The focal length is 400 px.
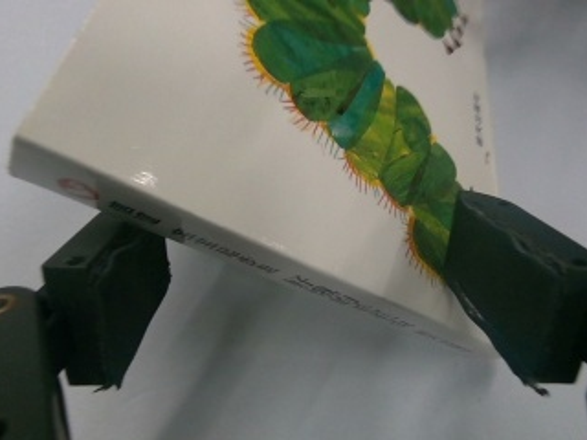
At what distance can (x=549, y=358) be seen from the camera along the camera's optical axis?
0.073 m

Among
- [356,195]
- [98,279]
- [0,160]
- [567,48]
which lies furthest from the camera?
[567,48]

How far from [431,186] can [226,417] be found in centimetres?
8.9

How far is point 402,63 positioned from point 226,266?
0.284 ft

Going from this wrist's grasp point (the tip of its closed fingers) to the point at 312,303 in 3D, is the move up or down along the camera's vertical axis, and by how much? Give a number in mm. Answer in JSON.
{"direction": "down", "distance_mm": 32}

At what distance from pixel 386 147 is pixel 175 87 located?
0.055 meters

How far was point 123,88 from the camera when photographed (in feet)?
0.224

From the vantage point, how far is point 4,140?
0.479 ft

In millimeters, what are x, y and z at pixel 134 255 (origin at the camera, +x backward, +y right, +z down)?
(-79, -32, 7)

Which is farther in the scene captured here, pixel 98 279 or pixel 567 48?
pixel 567 48

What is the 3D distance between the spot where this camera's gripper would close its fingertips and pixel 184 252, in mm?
49

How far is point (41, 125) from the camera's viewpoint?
0.197 ft

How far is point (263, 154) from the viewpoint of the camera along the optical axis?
81 mm

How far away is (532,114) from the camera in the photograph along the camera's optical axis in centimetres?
17.4

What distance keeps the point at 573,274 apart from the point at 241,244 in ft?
0.191

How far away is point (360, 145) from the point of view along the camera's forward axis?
0.320 ft

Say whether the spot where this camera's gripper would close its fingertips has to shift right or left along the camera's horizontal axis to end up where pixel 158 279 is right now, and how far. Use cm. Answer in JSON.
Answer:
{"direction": "left", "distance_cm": 3.3}

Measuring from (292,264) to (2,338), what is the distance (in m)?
0.050

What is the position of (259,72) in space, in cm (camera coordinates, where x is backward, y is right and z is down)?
(-8.6, -0.7, -3.2)

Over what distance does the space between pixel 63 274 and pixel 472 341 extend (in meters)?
0.103

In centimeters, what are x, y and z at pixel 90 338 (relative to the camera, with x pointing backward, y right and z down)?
(-6.9, -3.6, 2.1)

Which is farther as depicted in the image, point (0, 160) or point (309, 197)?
point (0, 160)

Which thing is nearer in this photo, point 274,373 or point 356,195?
point 356,195

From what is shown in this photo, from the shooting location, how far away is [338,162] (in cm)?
9.2

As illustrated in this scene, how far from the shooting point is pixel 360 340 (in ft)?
0.415

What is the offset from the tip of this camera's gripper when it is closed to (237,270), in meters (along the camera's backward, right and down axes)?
(-0.025, -0.020, 0.021)

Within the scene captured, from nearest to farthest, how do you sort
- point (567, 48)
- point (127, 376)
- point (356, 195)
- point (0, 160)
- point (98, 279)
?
point (98, 279) → point (356, 195) → point (127, 376) → point (0, 160) → point (567, 48)
